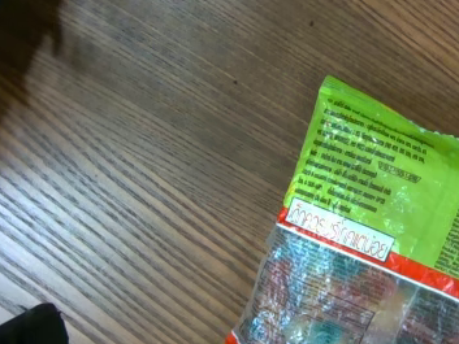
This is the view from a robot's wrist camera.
Measured from the camera, the packet is 0.187 m away.
Lining my fingers up with the packet takes a sideways move of 0.068 m to the right.
